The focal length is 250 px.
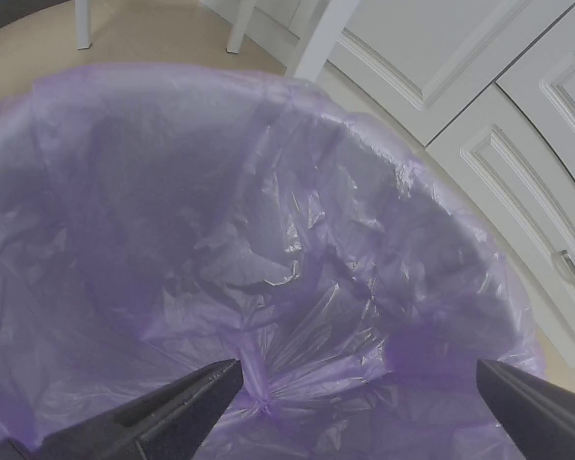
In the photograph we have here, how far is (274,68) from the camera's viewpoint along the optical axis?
550mm

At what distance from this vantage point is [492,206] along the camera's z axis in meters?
0.389

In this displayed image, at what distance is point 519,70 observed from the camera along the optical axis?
243 millimetres

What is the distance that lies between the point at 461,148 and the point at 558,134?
17.5cm

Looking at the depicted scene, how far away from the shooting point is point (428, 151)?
1.420ft

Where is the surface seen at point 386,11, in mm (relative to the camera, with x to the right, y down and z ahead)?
(148, -389, 341)

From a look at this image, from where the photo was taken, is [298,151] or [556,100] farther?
[556,100]

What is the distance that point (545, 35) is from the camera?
0.187 m

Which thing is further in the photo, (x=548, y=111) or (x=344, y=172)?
(x=548, y=111)

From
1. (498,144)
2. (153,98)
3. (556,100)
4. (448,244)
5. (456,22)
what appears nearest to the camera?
(153,98)

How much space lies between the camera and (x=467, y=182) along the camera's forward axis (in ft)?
1.332

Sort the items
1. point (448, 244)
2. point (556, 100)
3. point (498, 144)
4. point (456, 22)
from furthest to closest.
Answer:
point (498, 144), point (456, 22), point (556, 100), point (448, 244)

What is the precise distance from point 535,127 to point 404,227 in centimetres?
40.5

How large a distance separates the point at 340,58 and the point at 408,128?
200 mm

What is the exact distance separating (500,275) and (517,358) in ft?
0.127

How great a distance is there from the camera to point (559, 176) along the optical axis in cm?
26.7

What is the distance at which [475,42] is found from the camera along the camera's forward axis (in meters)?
0.271

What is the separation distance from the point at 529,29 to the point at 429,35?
0.533ft

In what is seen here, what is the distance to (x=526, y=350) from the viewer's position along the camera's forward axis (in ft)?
0.229

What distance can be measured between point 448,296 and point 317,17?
248 millimetres

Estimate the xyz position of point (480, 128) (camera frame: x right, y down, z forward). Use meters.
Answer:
(0.322, -0.184, 0.338)

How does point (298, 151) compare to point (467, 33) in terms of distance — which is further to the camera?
point (467, 33)

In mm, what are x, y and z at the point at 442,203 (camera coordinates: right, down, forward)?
(67, -12, 97)
